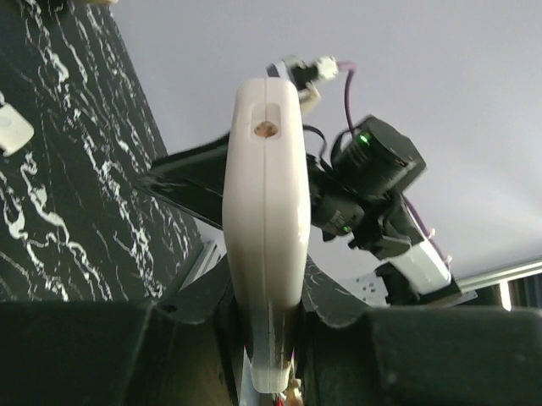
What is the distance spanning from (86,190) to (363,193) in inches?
12.99

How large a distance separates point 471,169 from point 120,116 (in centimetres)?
76.2

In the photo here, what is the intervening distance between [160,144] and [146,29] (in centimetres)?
25.7

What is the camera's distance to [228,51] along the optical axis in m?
0.716

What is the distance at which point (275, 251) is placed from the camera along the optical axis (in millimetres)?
63

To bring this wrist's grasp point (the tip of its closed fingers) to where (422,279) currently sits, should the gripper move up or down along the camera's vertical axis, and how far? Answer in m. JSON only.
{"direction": "down", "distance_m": 0.085}

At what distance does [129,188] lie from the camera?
0.509 metres

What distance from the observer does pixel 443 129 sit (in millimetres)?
751

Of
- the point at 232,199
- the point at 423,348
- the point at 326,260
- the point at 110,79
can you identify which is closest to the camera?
the point at 423,348

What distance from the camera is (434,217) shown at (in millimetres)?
812

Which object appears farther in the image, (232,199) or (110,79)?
(110,79)

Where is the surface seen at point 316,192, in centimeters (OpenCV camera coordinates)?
(4.2, -1.3, 31.3)

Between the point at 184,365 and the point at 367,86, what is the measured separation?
77.3 cm

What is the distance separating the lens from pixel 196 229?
747 mm

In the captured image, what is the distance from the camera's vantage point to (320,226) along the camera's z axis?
33.2 centimetres

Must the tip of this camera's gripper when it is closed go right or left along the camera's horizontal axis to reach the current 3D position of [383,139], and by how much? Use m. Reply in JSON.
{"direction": "right", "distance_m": 0.096}

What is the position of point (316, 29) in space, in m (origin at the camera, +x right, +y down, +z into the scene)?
(0.094, -0.379, 0.702)

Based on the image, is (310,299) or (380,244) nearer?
(310,299)

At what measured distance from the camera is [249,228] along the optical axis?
6.2 centimetres

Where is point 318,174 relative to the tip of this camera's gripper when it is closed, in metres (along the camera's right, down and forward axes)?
(0.047, -0.050, 0.169)

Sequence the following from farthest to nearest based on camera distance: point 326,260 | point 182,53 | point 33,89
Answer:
point 326,260 → point 182,53 → point 33,89

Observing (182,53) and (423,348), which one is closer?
(423,348)

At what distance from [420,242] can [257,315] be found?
347 mm

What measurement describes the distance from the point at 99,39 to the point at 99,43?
0.012 m

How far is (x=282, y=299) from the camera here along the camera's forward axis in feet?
0.248

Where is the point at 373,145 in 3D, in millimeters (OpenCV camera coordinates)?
(84, -51, 275)

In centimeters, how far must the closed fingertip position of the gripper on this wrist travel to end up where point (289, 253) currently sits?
8.6
